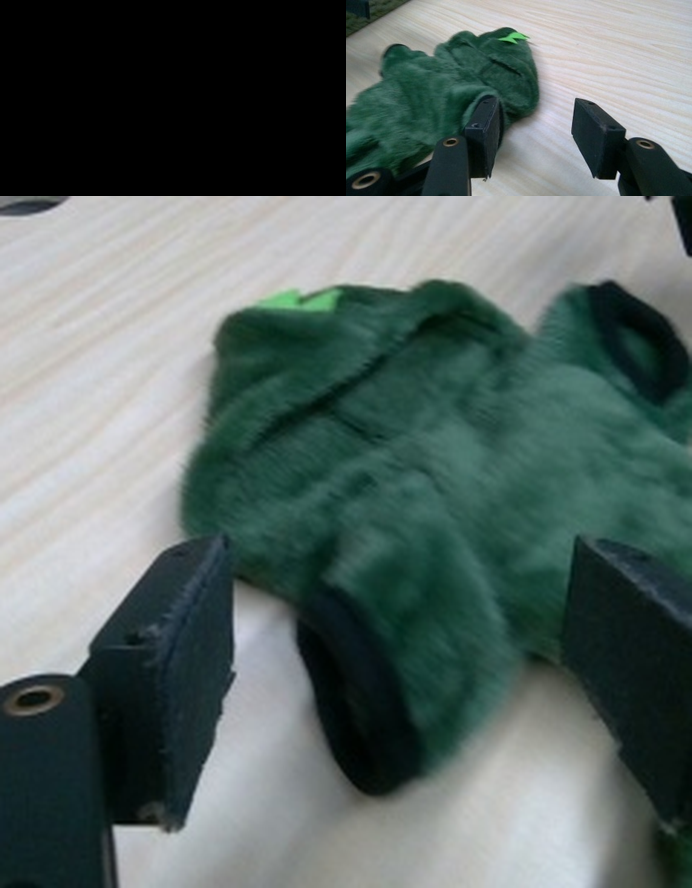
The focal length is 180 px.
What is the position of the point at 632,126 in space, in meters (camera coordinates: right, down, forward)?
(0.106, 0.026, 0.164)

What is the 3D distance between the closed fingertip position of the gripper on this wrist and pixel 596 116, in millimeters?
42

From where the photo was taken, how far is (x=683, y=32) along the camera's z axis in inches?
8.68

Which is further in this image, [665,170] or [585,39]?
[585,39]

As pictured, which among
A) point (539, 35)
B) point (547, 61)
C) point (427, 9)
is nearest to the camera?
point (547, 61)

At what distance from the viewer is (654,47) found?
213mm

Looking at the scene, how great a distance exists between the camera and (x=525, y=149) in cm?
16.4

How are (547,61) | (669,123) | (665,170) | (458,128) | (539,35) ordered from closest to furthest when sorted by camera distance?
(665,170) → (458,128) → (669,123) → (547,61) → (539,35)

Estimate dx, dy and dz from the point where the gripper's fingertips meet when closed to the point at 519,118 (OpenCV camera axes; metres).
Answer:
(-0.008, 0.015, 0.069)

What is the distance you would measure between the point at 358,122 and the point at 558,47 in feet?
0.73

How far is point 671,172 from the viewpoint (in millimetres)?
52

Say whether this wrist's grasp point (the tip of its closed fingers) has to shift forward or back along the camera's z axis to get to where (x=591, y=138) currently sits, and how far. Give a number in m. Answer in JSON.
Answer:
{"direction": "back", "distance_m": 0.033}

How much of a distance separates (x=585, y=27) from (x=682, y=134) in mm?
167

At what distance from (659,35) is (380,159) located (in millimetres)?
325

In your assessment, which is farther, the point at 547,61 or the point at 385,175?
the point at 547,61

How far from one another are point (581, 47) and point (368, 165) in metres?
0.25

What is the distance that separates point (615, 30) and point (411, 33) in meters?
0.30

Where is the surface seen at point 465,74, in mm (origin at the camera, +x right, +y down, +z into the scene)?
(-52, -23, 174)

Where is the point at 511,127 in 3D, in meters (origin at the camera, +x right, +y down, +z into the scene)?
(-0.007, 0.029, 0.177)

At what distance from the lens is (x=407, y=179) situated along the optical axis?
61 millimetres

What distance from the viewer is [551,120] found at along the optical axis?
17.6cm

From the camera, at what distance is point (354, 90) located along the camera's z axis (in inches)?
8.98

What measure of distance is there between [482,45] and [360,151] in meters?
0.14

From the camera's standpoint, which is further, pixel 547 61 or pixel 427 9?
pixel 427 9

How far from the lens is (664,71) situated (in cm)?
19.2

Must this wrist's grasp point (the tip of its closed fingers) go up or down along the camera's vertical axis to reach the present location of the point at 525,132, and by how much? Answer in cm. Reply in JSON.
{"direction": "down", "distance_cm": 2.7}

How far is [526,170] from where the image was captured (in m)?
0.15
